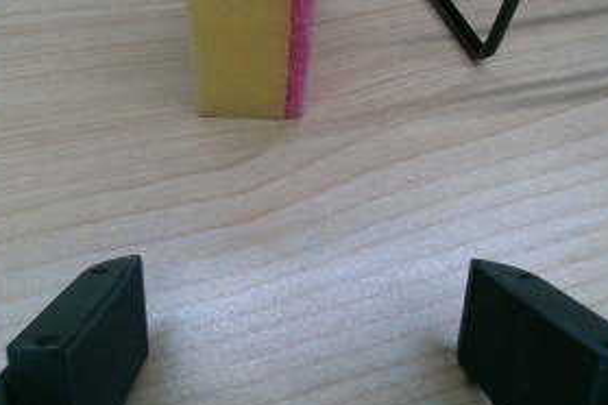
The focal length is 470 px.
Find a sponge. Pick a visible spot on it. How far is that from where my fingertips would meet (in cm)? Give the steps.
Where the fingertips would meet: pixel (302, 288), depth ≈ 11.2 cm
Sponge: pixel (251, 33), depth ≈ 11.5 cm
Forward = object depth - fingertip depth = 11.5 - 11.2 = 0.3 cm
Right of the fingertips ≈ -1.2 cm
Down from the fingertips ≈ -6.2 cm
Distance = √(forward² + right² + down²) = √(0.3² + (-1.2)² + (-6.2)²) = 6.3 cm
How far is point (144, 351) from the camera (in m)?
0.104
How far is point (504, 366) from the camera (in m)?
0.080
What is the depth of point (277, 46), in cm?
11.8
